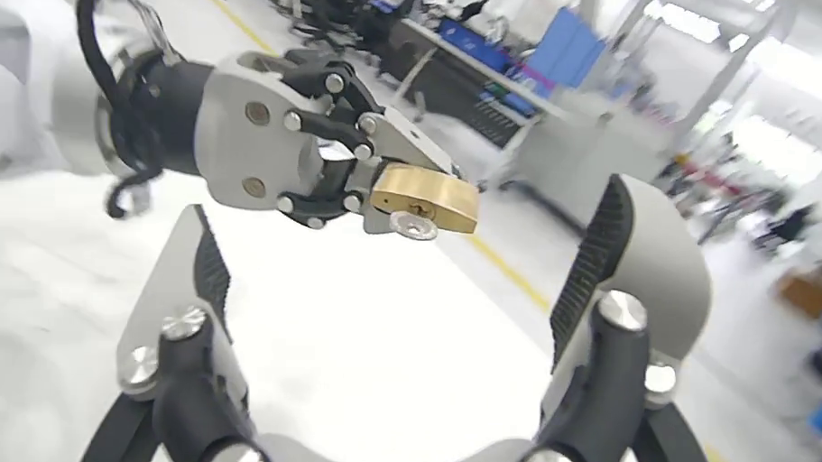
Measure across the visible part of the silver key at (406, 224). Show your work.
Physical size ≈ 2.5 cm
Opposite edges: (389, 219), (437, 235)
Size in the image = √((437 - 389)² + (235 - 219)²) = 51 px
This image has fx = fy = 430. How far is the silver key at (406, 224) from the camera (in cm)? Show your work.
Depth = focal length × physical size / size in the image = 430 × 2.5 / 51 = 21.1 cm
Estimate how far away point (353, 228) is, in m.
0.57
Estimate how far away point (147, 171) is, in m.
0.25
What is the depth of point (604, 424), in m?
0.08
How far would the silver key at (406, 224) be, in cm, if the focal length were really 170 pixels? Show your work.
Depth = focal length × physical size / size in the image = 170 × 2.5 / 51 = 8.3 cm
